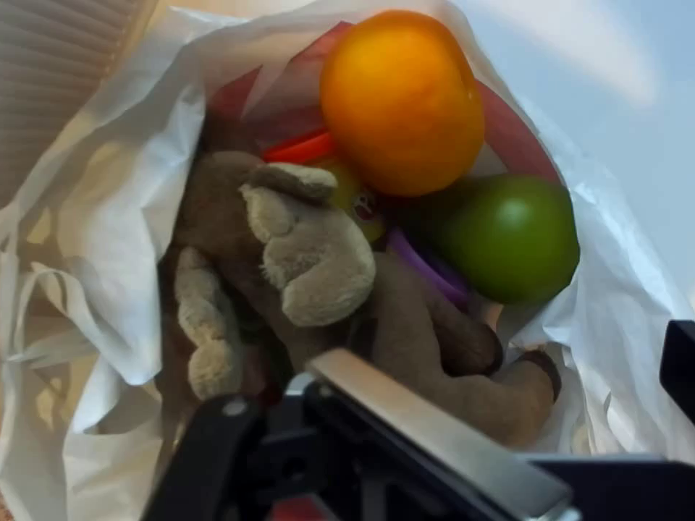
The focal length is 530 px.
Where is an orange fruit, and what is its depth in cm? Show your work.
Position in the image: (403, 100)
Opposite edges: (331, 138), (471, 71)
Apparent size = √((471 - 331)² + (138 - 71)²) = 155 px
Actual size ≈ 6.2 cm
Distance from the camera = focal length · actual size / apparent size = 530 · 6.2 / 155 = 21.2 cm
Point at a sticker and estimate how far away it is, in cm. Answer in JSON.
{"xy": [355, 200], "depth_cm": 24.0}
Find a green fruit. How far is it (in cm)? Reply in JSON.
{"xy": [515, 243], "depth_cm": 23.4}
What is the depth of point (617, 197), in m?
0.211
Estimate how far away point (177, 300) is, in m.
0.192
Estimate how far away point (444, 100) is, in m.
0.199
